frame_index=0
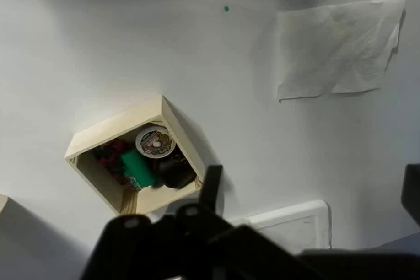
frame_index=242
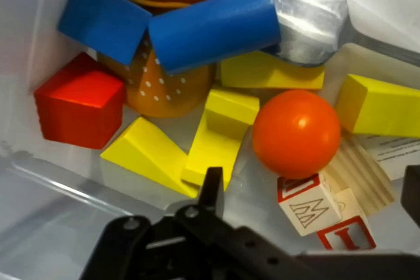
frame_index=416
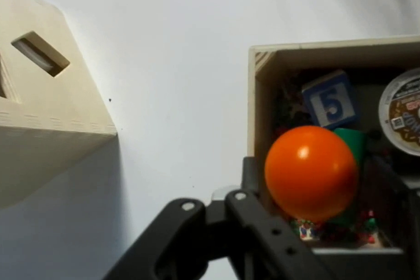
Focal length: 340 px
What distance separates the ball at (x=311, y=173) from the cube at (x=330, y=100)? 2.5 inches
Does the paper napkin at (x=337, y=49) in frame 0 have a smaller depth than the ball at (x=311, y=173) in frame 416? no
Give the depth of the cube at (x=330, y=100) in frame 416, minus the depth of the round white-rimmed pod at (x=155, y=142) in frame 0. -9.1 inches
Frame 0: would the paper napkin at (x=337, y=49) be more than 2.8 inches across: yes
